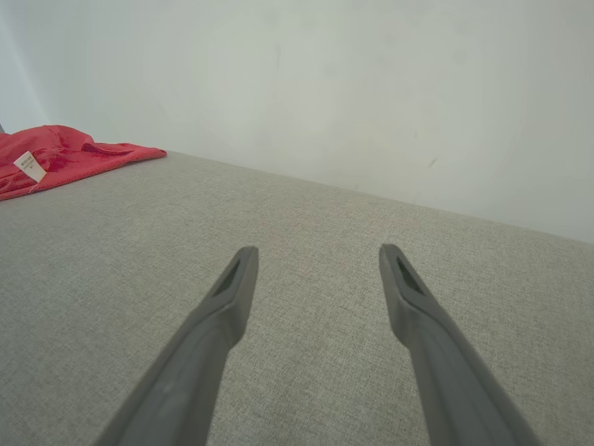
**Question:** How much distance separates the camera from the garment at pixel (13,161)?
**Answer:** about 393mm

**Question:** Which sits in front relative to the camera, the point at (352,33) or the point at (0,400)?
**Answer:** the point at (0,400)

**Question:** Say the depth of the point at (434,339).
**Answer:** about 68mm

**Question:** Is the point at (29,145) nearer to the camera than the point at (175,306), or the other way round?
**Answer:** the point at (175,306)

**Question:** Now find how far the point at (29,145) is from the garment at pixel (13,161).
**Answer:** about 31mm

